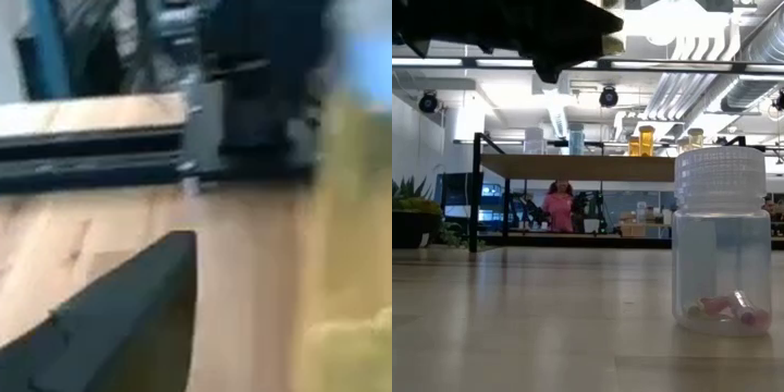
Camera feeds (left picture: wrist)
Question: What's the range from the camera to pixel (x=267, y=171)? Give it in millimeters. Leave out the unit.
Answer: 545

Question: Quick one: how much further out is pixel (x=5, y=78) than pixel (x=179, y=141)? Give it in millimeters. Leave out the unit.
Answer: 2433

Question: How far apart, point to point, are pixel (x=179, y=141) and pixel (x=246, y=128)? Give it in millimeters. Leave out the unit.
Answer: 79

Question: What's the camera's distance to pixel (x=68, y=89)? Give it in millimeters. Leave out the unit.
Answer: 1694

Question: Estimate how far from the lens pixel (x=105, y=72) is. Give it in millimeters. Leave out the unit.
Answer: 2145

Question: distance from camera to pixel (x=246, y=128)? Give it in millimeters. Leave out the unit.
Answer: 550

